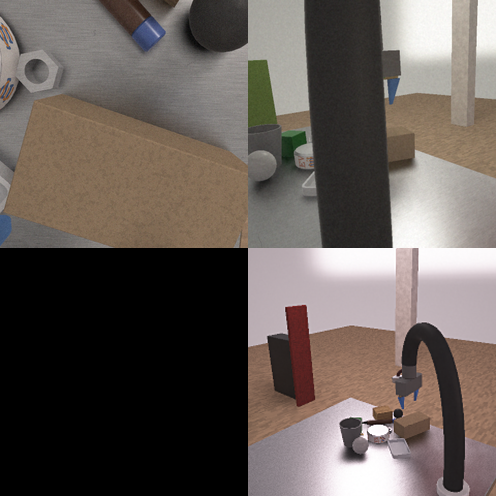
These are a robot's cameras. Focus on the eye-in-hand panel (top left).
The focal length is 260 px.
1. How far does the spot at column 31, row 243 lie from the point of view of this shot? (Unit: meters)
0.214
2. The nut located at column 27, row 70 to the box located at column 127, row 180, how far? (Unit: meters)
0.102
3. distance from camera to the box located at column 127, row 180? (Unit: meters)
0.143
